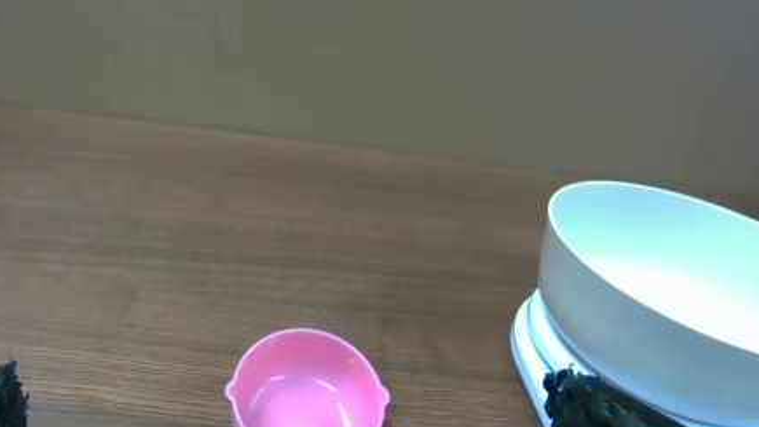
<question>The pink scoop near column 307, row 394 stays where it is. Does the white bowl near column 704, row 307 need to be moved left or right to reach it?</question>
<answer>left</answer>
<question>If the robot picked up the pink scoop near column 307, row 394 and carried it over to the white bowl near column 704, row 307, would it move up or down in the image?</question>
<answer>up</answer>
